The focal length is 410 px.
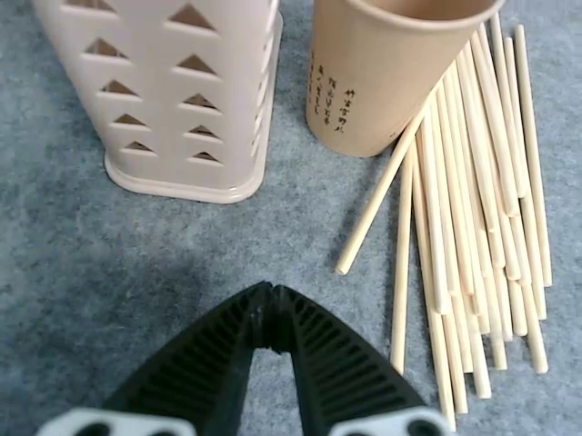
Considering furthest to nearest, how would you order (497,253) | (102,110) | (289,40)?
(289,40) → (497,253) → (102,110)

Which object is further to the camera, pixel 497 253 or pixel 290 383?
pixel 497 253

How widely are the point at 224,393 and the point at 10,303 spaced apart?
116mm

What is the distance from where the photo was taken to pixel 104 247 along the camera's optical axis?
0.168 metres

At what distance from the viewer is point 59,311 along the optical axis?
0.506 feet

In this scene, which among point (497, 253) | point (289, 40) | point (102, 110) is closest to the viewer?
point (102, 110)

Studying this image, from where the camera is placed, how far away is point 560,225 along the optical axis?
21.2 centimetres

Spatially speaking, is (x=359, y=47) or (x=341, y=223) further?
(x=341, y=223)

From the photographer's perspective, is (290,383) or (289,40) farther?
(289,40)

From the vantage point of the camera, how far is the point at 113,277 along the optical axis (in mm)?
163

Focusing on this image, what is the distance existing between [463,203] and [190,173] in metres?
0.127

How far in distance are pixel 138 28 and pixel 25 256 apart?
0.352ft

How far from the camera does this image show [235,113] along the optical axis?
138mm

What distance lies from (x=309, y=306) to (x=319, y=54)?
10.4cm

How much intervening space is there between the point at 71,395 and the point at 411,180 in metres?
0.167

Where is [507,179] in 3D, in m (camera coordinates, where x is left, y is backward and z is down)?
(-0.104, -0.209, -0.020)

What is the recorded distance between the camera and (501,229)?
195 mm

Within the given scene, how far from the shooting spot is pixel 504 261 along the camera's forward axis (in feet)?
0.613

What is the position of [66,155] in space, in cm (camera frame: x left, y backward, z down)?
(10.5, -18.3, -2.8)

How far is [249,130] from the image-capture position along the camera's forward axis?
15.0 cm

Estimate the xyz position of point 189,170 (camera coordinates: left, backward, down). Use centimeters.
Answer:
(4.7, -17.1, -2.0)

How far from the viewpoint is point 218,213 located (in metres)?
0.183

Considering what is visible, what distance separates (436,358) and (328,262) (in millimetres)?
58
